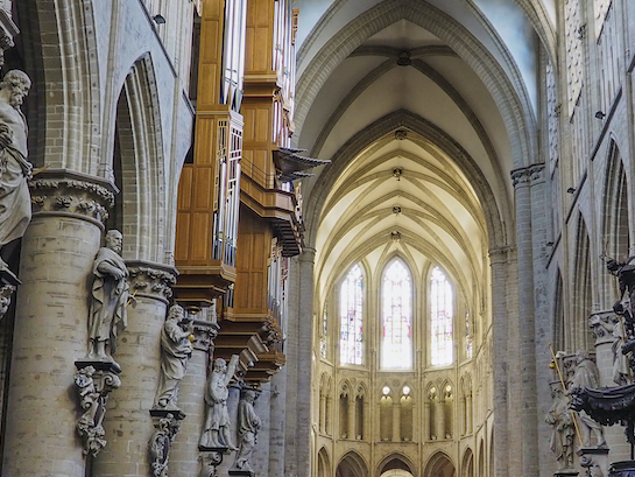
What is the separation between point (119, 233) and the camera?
15037mm

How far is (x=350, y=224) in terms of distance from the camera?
165ft

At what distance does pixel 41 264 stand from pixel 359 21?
20.6 meters

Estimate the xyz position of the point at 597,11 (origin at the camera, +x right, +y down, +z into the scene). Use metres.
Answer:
(5.66, -4.60, 23.55)

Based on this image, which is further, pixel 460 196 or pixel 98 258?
pixel 460 196

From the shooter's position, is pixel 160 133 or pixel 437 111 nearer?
pixel 160 133

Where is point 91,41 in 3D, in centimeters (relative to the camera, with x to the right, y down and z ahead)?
(-283, -246, 1480)

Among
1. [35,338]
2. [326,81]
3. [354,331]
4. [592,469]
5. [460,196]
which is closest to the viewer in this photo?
[35,338]

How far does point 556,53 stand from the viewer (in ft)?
92.7

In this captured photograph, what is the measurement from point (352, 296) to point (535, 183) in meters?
25.8

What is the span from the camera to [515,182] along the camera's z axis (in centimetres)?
3211

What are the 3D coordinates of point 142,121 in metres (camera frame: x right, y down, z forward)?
(-2.63, -1.75, 17.74)

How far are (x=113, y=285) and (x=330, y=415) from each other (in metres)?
40.1

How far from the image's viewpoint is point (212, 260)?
61.1 feet

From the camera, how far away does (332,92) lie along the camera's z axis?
36.4m

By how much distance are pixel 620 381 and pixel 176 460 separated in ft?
25.0

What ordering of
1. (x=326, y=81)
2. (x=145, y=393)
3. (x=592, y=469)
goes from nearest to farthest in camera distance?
(x=145, y=393) < (x=592, y=469) < (x=326, y=81)

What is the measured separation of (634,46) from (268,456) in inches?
668

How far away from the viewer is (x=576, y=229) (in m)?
25.9

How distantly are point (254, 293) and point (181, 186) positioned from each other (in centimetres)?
374

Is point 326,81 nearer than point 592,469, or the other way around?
point 592,469

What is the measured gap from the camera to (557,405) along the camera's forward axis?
1010 inches

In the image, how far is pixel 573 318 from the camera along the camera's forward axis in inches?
1009
